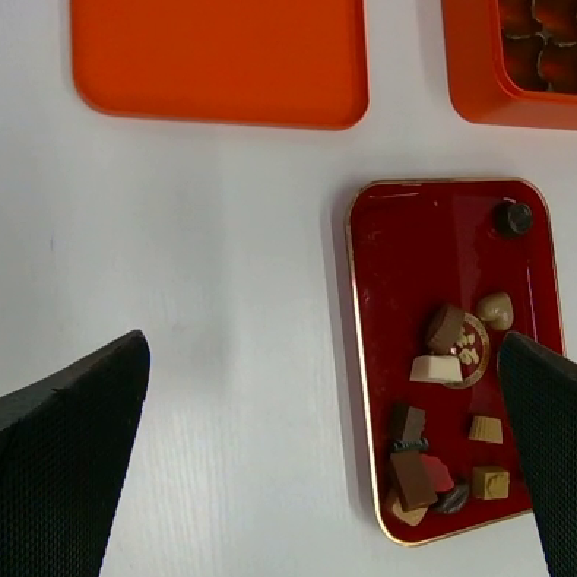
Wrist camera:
Input: Relative to the dark red tray at (427, 249), where is the brown block at (408, 471) along the camera's left/right, up/down and forward/back axes?
[a] 18 millimeters left, then 144 millimeters up, then 39 millimeters back [b] 18 millimeters left, then 144 millimeters down, then 39 millimeters back
Output: b
Input: For grasp planning: is the width of the brown block at (408, 471) less than 13 millimeters?
[a] Yes [b] No
Output: b
